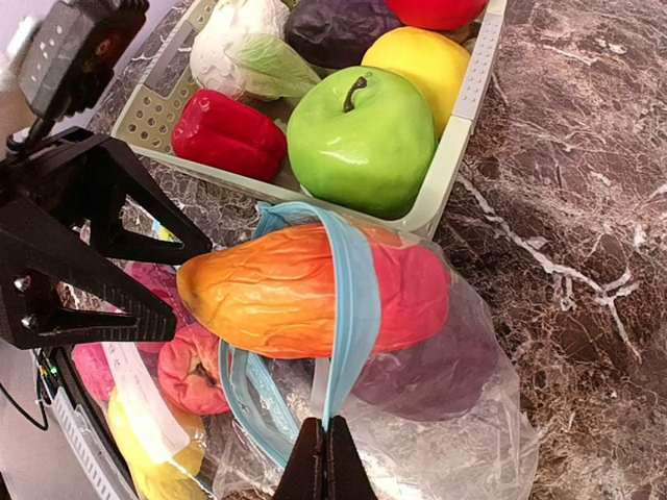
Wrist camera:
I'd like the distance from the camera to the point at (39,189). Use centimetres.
11.0
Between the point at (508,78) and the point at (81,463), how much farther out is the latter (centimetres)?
8.9
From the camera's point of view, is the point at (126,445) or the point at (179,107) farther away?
point at (179,107)
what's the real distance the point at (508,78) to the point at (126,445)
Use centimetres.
38.5
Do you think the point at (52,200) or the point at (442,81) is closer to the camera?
point at (52,200)
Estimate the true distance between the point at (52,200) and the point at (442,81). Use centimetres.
20.5
